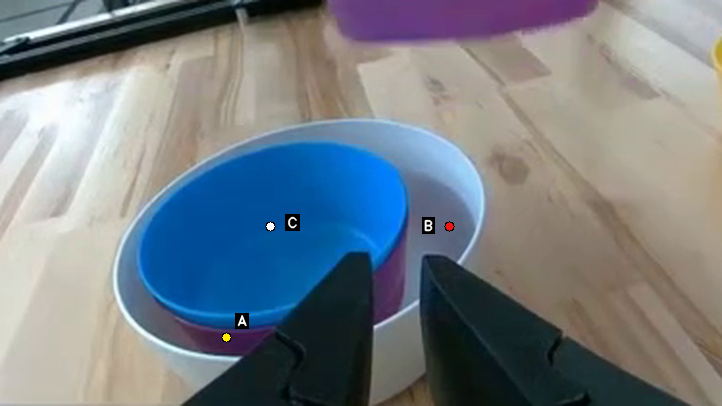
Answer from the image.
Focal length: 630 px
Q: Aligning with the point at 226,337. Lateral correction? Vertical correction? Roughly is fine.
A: Left: 5 centimetres and down: 8 centimetres
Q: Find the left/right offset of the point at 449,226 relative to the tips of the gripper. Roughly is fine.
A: Right: 4 centimetres
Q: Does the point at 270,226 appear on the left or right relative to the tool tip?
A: Left
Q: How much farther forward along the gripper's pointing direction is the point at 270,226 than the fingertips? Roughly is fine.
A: 21 centimetres
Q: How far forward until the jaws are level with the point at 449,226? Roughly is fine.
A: 18 centimetres
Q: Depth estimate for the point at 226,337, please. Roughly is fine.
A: 24 centimetres
